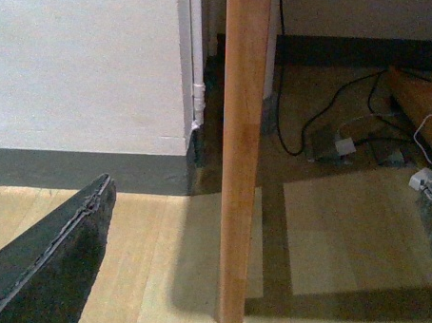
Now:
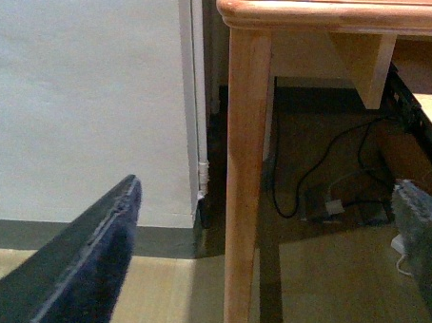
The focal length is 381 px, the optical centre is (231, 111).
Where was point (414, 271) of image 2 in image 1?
on the gripper
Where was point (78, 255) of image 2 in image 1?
on the gripper
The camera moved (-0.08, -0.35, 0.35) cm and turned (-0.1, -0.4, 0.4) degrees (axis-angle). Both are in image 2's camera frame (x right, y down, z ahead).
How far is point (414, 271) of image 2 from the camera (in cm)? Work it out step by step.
Match in image 1: it moves with the camera, so can't triangulate
Depth by eye: about 9.1 cm
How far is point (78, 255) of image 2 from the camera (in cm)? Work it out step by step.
Match in image 1: it moves with the camera, so can't triangulate
Depth by eye: about 7.0 cm
